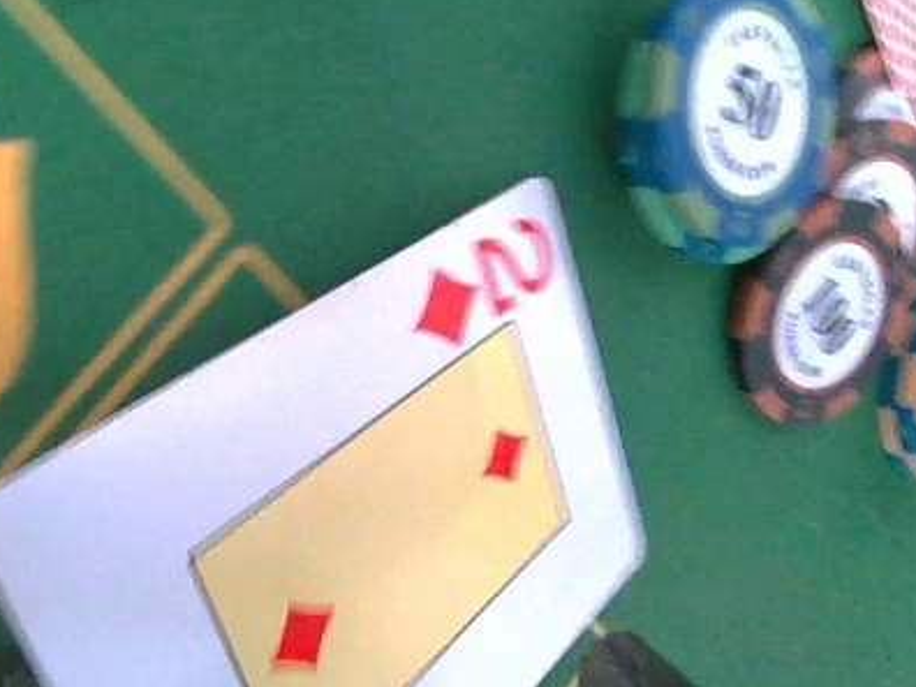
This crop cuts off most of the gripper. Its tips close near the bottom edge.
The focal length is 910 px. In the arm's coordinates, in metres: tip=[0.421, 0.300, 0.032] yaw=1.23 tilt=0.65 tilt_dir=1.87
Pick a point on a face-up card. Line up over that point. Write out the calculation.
Face-up card: pixel (285, 586)
Going straight down, the gripper lands at: (333, 666)
Gap right in the picture ≈ -0.006 m
Gap up in the picture ≈ 0.010 m
Picture right, in the arm's axes = (cos(yaw), sin(yaw)) = (cos(1.23), sin(1.23)) = (0.334, 0.942)
Picture up, in the arm's axes = (-sin(yaw), cos(yaw)) = (-0.942, 0.334)
Move = gap right × picture right + gap up × picture up = -0.006 × (0.334, 0.942) + 0.010 × (-0.942, 0.334) = (-0.011, -0.002) m
New position = tip + move = (0.421, 0.300) + (-0.011, -0.002) = (0.410, 0.298) m
Distance to move = √((-0.011)² + (-0.002)²) = 0.011 m
Already lined up (within 0.02 m)? 0.011 < 0.02, so yes
